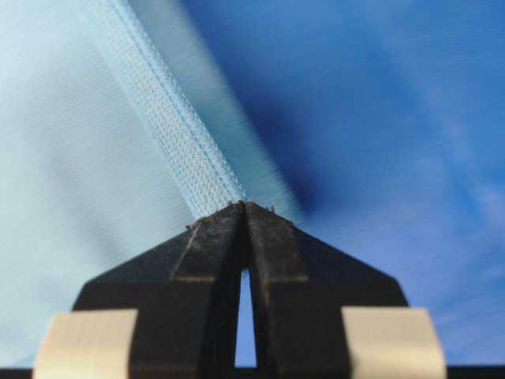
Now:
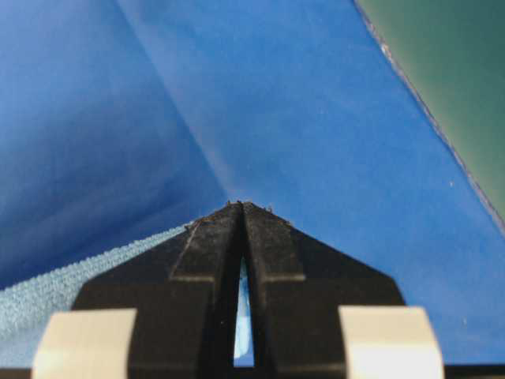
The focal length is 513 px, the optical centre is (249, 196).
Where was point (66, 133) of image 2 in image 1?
out of view
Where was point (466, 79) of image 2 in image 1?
out of view
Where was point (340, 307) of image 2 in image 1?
on the gripper
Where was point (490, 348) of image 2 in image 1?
out of view
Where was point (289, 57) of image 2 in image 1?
out of view
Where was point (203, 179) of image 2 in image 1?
out of view
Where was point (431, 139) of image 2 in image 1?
out of view
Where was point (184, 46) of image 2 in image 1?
out of view
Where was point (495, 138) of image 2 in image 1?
out of view
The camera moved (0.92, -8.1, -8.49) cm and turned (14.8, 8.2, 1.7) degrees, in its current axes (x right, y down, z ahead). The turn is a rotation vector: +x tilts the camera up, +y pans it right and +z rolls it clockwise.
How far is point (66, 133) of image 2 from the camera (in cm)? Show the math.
Same point in image 1: out of view, so can't triangulate
Depth ≈ 32.5 cm
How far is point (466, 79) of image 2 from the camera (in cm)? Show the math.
Same point in image 1: out of view, so can't triangulate
Depth ≈ 37.7 cm
